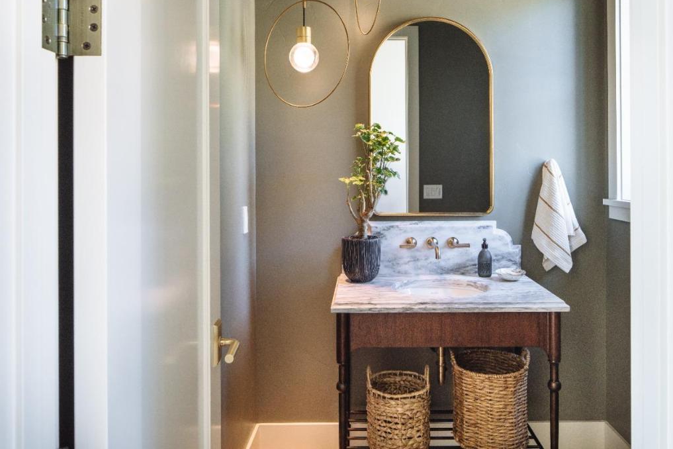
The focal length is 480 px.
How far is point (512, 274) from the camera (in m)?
2.102
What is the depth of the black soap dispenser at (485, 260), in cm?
218.0
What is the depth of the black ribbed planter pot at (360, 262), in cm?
207.8
